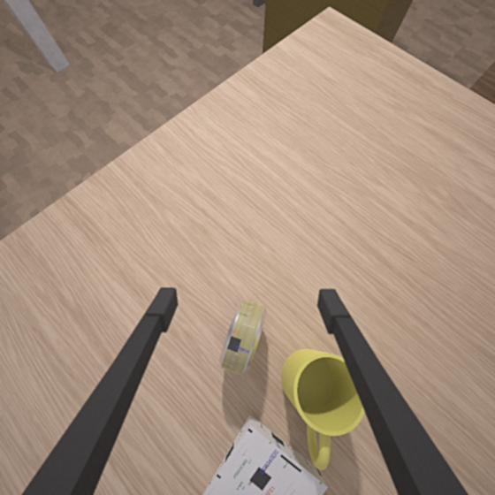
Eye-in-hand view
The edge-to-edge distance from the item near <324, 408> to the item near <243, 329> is 0.045 m.
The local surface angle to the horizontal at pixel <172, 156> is 0°.
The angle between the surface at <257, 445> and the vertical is 68°.
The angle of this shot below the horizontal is 71°.
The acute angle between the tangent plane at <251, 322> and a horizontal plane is 23°.
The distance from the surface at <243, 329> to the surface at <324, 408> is 0.146 m.
